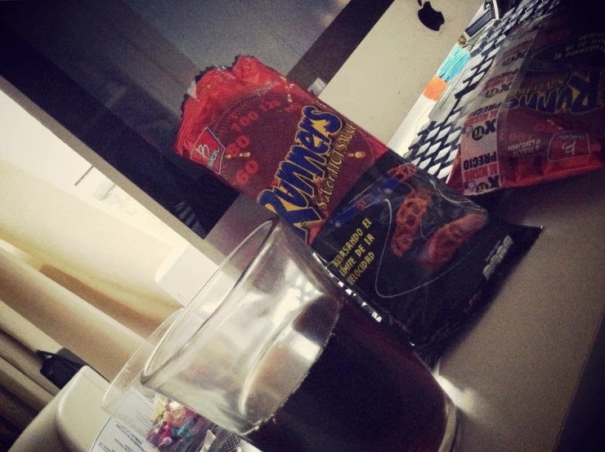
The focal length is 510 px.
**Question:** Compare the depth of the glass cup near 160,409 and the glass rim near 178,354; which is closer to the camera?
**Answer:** the glass rim

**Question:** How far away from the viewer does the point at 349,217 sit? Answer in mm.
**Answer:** roughly 249 millimeters

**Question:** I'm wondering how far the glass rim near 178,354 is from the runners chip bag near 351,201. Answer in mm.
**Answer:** roughly 109 millimeters

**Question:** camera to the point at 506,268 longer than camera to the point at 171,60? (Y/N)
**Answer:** N

